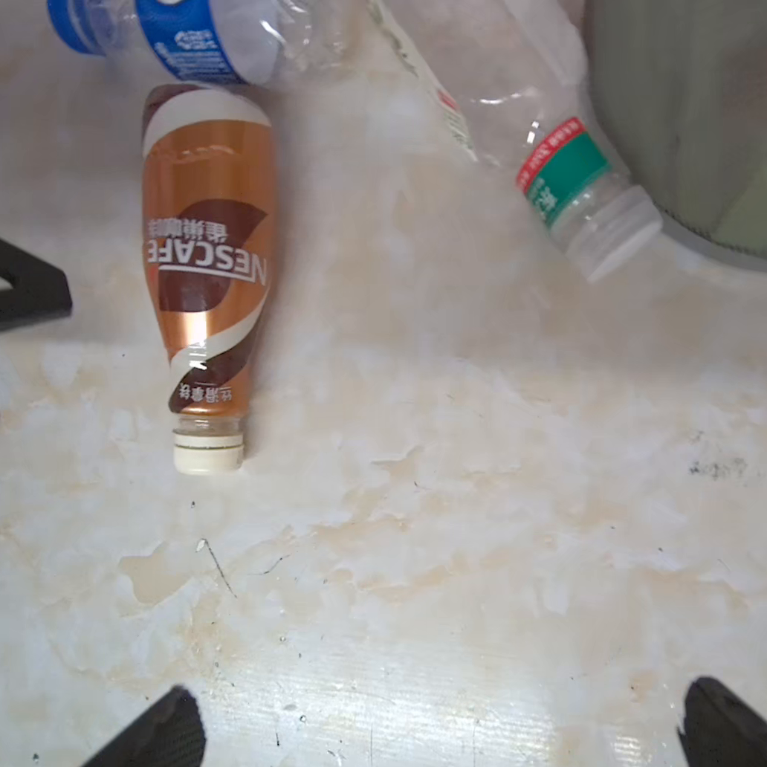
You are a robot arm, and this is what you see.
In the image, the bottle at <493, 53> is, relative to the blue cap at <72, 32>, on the right.
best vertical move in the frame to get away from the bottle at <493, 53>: down
